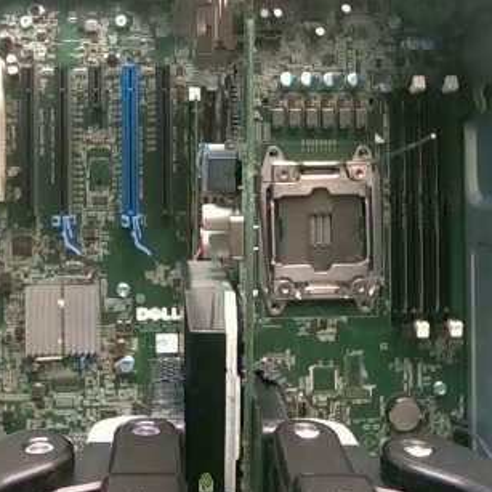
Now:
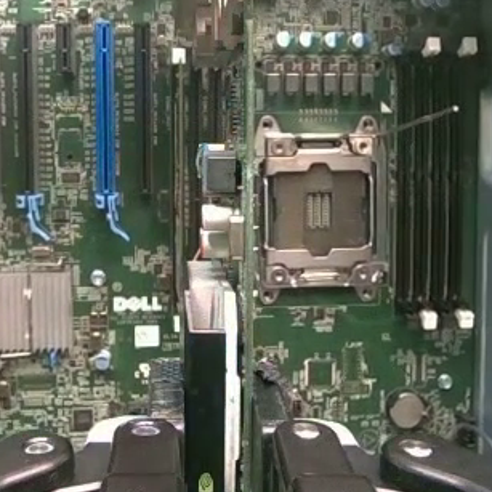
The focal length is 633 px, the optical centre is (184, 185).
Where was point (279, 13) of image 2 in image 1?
[283, 56]
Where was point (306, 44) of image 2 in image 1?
[307, 83]
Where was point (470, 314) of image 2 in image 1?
[459, 324]
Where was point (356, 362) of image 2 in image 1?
[357, 369]
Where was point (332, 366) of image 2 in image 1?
[335, 372]
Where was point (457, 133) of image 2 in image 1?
[444, 161]
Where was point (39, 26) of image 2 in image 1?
[73, 69]
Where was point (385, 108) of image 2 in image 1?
[379, 138]
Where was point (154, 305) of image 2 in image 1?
[173, 315]
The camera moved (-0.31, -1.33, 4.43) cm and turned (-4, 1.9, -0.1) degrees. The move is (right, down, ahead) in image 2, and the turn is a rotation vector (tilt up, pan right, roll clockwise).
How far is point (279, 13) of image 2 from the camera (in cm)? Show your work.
In image 1: (283, 56)
Lens distortion: small
With the camera's turn undone = (283, 56) rotated by (4, -1.9, 0.1) degrees = (263, 10)
Shift in x = 263 - 279 = -16 px
Pixels from centre = 263 - 184 = 79 px
Depth = (focal length * move right - pixels from centre * move ahead) / shift = (633 * (-0.31) - 79 * 4.43) / (-16) = (-196.23 - 349.97) / (-16) = -546.2 / (-16) = 34.1 cm
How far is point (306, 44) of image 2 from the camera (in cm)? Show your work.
In image 1: (307, 83)
Lens distortion: small
With the camera's turn undone = (307, 83) rotated by (4, -1.9, 0.1) degrees = (287, 38)
Shift in x = 287 - 306 = -19 px
Pixels from centre = 287 - 184 = 103 px
Depth = (focal length * move right - pixels from centre * move ahead) / shift = (633 * (-0.31) - 103 * 4.43) / (-19) = (-196.23 - 456.29) / (-19) = -652.52 / (-19) = 34.3 cm
